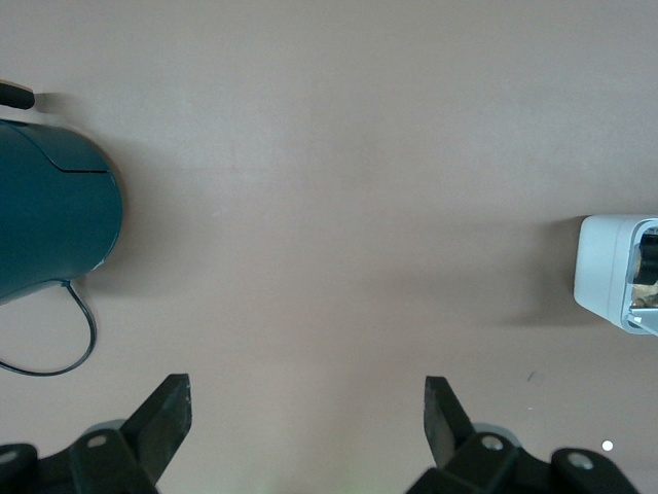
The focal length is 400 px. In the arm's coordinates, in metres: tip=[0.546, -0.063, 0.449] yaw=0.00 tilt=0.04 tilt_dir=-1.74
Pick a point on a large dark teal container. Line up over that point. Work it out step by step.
Large dark teal container: pixel (51, 210)
Going straight down, the gripper lands at: (327, 254)
Error right in the image ≈ -0.310 m
Error up in the image ≈ 0.077 m
Image right, in the arm's axes = (cos(yaw), sin(yaw)) = (cos(0.00), sin(0.00)) = (1.000, 0.000)
Image up, in the arm's axes = (-sin(yaw), cos(yaw)) = (0.000, 1.000)
Move = error right · image right + error up · image up = -0.310 · (1.000, 0.000) + 0.077 · (0.000, 1.000) = (-0.310, 0.077) m
Target = tip + move = (0.546, -0.063) + (-0.310, 0.077) = (0.236, 0.014) m
Length of the move = √((-0.310)² + 0.077²) = 0.319 m
Lined up to begin with (within 0.02 m)? 0.319 ≥ 0.02, so no
